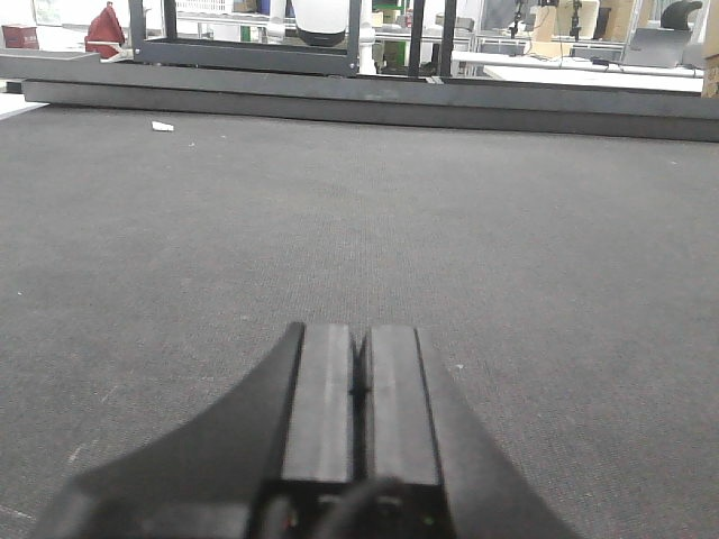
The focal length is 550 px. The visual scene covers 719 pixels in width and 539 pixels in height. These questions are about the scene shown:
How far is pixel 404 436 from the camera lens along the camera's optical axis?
0.274ft

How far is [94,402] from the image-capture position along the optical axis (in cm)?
29.6

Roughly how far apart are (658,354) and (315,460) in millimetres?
362

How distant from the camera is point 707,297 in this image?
1.477 feet

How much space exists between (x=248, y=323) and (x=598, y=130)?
0.846 meters

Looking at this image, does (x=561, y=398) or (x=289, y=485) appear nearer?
(x=289, y=485)

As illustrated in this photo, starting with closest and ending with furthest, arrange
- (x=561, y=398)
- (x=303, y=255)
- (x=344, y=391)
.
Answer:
(x=344, y=391) → (x=561, y=398) → (x=303, y=255)

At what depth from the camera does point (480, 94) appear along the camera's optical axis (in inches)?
38.65

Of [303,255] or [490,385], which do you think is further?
[303,255]

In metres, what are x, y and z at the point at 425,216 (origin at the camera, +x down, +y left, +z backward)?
(-0.030, -0.083, -0.589)

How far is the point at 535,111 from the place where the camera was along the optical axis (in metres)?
0.989

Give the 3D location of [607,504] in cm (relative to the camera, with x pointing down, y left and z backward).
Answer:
(11.8, -11.8, -25.3)

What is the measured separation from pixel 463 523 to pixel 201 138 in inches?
33.17

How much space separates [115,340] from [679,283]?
44.2 centimetres

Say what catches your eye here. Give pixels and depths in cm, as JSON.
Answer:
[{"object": "little white scrap", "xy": [163, 127], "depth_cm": 88.9}]

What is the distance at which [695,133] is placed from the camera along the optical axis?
986 mm

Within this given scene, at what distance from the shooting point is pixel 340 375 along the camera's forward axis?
3.90 inches

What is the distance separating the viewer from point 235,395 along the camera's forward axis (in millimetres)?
91
